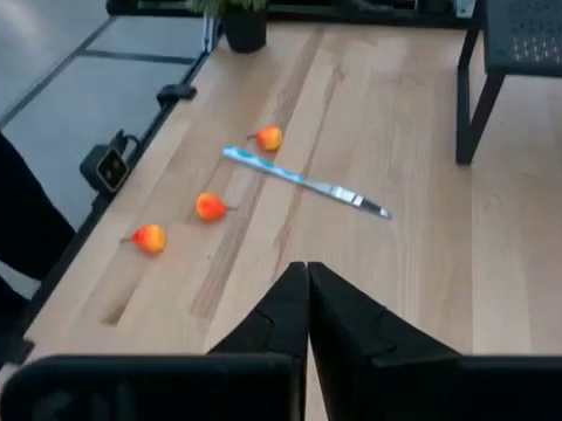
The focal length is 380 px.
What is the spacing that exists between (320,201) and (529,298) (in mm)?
225

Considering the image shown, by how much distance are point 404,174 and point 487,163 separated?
10.0cm

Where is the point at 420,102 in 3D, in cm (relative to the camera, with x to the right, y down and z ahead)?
(19.4, -15.1, 53.2)

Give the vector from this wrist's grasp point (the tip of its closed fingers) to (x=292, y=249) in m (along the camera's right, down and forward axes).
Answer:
(0.005, 0.023, 0.298)

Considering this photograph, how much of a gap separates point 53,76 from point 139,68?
55.1 cm

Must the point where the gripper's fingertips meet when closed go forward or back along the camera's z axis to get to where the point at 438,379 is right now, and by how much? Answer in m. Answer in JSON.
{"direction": "back", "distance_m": 0.071}

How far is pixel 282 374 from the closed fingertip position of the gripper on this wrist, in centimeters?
7.6

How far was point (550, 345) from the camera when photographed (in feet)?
1.082

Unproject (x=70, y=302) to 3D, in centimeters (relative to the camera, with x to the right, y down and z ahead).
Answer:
(-22.4, 9.8, 39.0)

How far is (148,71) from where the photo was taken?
2.159 metres

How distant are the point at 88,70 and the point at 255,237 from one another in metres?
2.306

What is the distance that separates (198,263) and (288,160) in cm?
17.6

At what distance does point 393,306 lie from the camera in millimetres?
362

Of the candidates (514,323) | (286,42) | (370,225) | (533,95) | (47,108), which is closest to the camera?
(514,323)

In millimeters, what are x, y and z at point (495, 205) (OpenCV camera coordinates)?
(235, -6, 420)

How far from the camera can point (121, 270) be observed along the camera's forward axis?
0.409 meters

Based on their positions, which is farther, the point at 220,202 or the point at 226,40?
the point at 226,40

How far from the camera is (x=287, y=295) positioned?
81 mm

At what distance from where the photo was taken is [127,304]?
38.4 centimetres

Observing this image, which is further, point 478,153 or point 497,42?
point 478,153

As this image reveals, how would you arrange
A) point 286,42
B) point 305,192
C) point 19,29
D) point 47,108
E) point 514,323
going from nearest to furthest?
1. point 514,323
2. point 305,192
3. point 286,42
4. point 47,108
5. point 19,29

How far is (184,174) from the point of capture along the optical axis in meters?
0.487

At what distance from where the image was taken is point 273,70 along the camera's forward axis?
1.997 ft

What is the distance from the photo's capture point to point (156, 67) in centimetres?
217.5

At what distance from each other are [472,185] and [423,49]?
284 mm

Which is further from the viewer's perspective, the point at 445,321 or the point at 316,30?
the point at 316,30

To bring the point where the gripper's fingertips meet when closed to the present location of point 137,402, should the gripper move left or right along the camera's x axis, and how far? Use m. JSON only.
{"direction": "left", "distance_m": 0.020}
